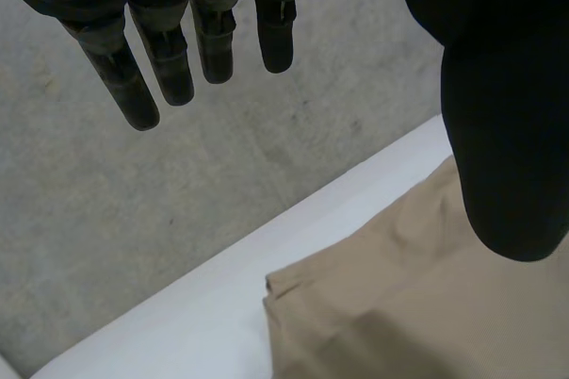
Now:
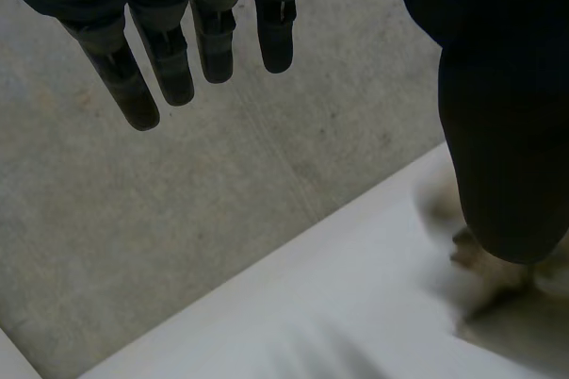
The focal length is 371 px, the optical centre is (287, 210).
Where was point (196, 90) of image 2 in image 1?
hidden
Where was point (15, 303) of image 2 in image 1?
out of view
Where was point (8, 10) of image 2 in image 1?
out of view
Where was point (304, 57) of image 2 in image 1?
out of view
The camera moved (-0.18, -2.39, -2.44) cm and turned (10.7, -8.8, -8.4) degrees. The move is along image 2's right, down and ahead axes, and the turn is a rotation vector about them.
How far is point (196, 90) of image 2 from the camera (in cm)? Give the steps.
Same point in image 1: hidden, so can't triangulate
Estimated depth ≈ 66.7 cm
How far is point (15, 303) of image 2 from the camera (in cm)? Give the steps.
Same point in image 1: out of view, so can't triangulate
Estimated depth ≈ 62.7 cm
